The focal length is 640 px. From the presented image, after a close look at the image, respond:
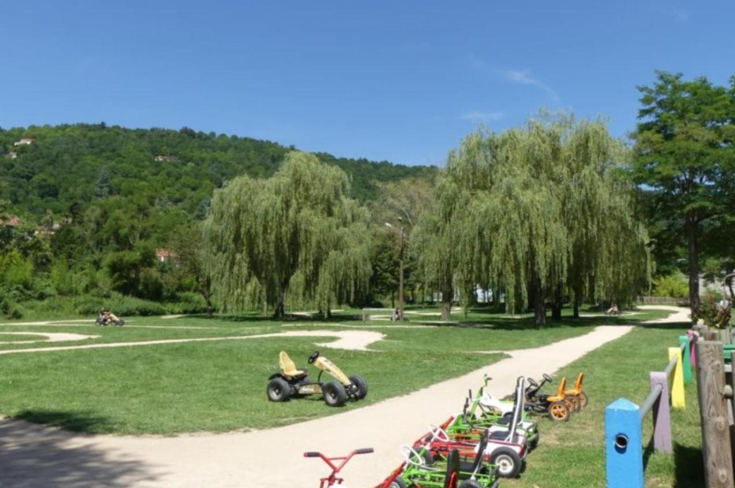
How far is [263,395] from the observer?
1064 cm

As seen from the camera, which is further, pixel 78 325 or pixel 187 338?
pixel 78 325

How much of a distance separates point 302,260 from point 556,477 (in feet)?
91.9

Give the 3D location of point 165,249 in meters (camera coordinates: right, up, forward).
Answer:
(-16.88, -0.48, 53.29)

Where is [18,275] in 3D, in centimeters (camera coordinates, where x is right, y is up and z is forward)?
(-2462, -220, 4506)

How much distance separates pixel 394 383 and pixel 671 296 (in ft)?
218

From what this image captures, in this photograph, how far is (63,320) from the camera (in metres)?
38.4

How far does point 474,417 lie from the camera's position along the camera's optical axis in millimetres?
7293

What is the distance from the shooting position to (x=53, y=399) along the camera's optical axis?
33.1ft

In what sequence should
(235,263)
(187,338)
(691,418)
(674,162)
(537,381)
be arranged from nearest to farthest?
(691,418), (537,381), (187,338), (674,162), (235,263)

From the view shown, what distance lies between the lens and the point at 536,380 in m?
12.6

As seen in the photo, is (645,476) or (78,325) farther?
(78,325)

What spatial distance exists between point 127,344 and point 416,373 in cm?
1083

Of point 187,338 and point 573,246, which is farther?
point 573,246

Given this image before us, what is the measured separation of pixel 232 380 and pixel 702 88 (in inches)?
1062

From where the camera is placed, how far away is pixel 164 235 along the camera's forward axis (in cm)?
5634

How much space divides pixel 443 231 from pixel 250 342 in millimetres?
11805

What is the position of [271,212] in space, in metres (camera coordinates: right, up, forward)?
(-4.98, 1.64, 32.97)

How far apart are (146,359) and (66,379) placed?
337 cm

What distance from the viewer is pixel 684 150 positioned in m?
27.7

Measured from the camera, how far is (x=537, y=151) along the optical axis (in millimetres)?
28162

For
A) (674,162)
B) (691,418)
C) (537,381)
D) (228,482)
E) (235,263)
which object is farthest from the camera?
(235,263)

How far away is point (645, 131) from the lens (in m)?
30.1
